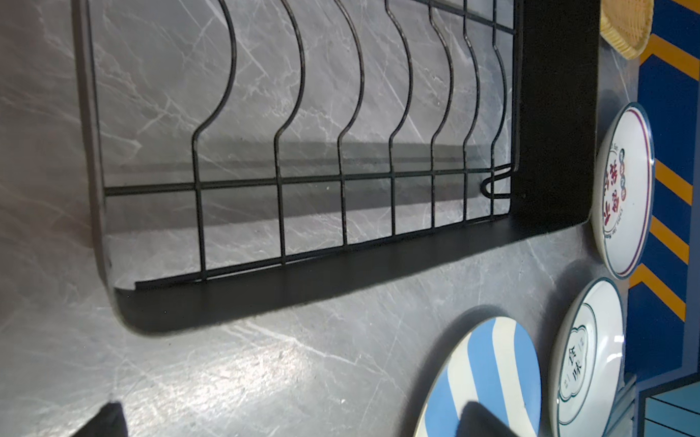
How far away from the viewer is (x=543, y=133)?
0.269 metres

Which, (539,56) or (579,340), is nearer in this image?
(539,56)

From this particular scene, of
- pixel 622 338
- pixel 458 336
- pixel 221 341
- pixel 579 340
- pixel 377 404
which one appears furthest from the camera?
pixel 622 338

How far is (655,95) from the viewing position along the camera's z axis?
60.8cm

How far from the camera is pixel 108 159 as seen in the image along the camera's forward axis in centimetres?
12.0

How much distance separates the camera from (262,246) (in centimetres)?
16.7

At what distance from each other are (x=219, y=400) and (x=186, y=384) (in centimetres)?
1.9

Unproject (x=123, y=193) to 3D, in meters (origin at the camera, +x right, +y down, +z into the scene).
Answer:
(-0.091, -0.010, 0.124)

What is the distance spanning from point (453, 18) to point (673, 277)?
588 millimetres

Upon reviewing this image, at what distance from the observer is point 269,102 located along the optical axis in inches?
6.45

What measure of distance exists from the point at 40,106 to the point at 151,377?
0.108 meters

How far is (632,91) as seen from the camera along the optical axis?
55.1 cm

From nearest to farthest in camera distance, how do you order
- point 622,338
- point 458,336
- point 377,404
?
1. point 377,404
2. point 458,336
3. point 622,338

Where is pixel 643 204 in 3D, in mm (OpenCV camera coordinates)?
(401, -17, 550)

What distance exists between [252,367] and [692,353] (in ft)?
2.359

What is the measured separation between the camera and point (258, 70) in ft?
0.524

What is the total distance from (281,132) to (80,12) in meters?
0.090

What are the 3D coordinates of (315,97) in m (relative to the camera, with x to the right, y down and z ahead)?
(-0.019, -0.060, 0.181)

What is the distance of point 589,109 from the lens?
0.251m

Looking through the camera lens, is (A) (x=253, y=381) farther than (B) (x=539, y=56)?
No

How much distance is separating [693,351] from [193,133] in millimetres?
771

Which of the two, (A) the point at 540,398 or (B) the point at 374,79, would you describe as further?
(A) the point at 540,398

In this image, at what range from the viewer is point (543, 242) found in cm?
39.0
